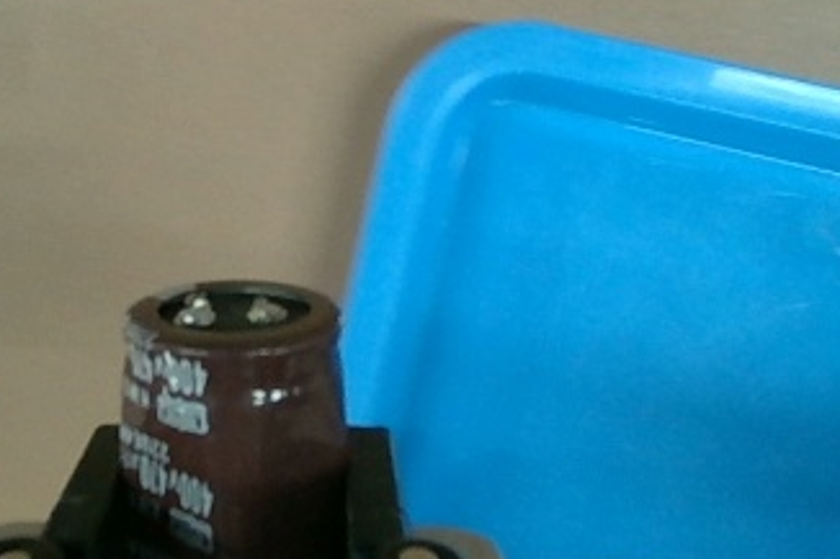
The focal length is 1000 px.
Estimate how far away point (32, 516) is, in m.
0.34
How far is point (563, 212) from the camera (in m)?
0.30
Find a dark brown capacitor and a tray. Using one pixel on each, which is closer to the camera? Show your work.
Dark brown capacitor: at (233, 410), depth ≈ 12.8 cm
Tray: at (761, 341), depth ≈ 30.2 cm
Depths: 12.8 < 30.2
Closer to the camera: dark brown capacitor
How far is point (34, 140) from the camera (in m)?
0.33
